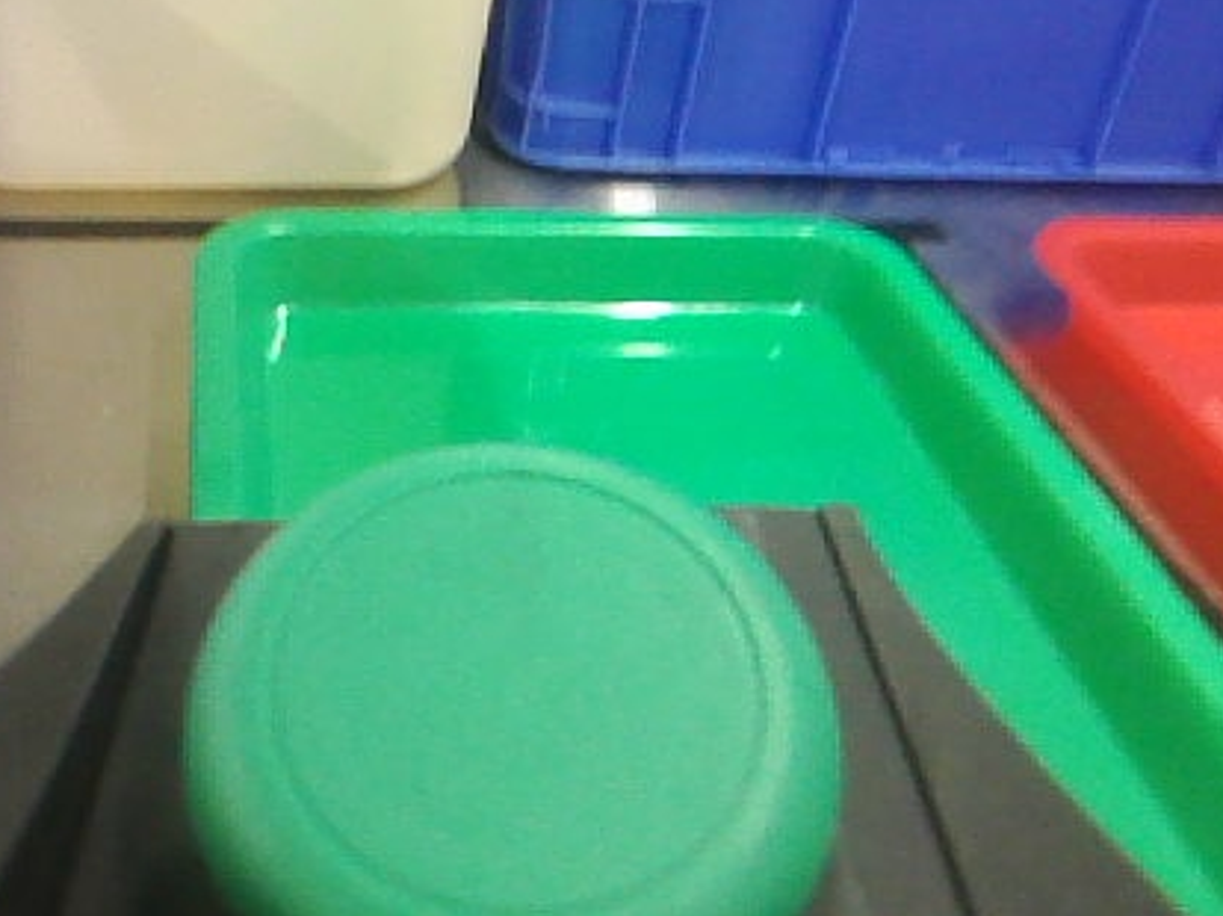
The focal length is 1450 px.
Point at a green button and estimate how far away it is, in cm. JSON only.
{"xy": [518, 763], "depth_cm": 7.5}
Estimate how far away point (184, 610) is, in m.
0.100
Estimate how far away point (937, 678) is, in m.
0.094
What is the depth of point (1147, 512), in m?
0.479
